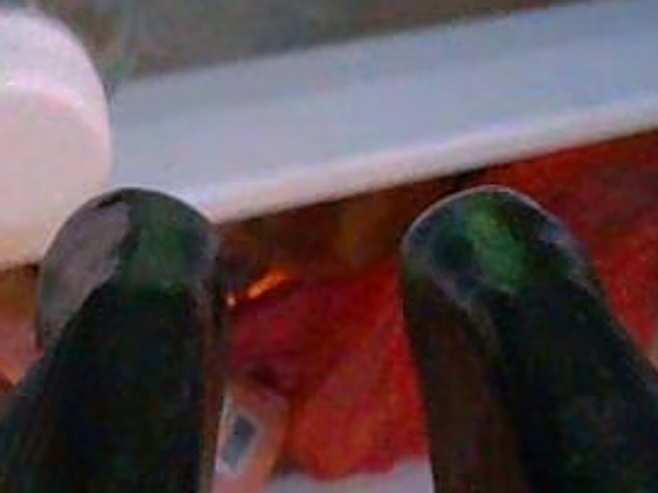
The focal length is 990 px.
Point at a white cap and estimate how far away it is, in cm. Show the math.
Position in the image: (3, 139)
Opposite edges: (2, 8), (2, 229)
Apparent size = 229 − 8 = 221 px
True size ≈ 3.7 cm
Depth = focal length × true size / apparent size = 990 × 3.7 / 221 = 16.6 cm
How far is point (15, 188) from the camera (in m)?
0.165
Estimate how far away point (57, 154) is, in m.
0.164
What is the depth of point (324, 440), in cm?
36.8
